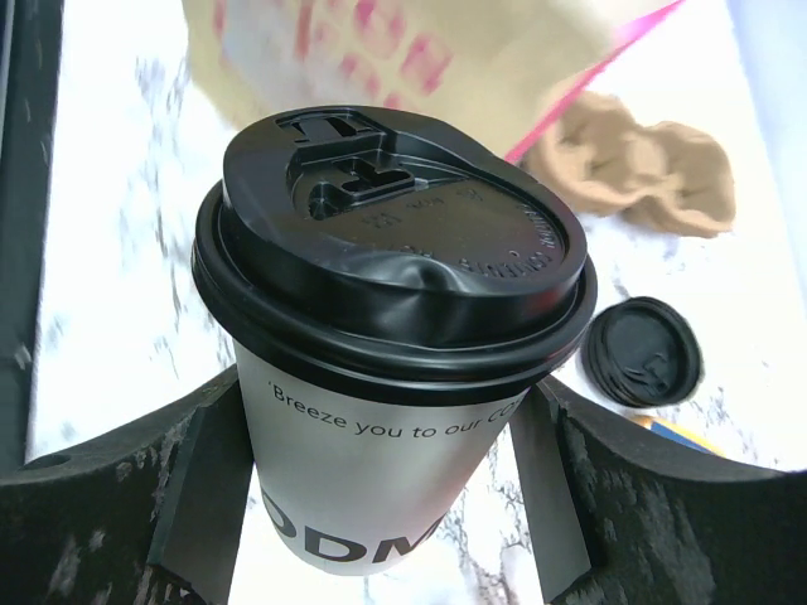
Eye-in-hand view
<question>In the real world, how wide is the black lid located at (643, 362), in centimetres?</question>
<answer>9.6</answer>
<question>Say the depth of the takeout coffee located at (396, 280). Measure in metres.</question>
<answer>0.077</answer>
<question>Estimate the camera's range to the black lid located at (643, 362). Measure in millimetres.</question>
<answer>414</answer>
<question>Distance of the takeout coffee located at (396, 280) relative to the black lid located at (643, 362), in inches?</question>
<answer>15.6</answer>
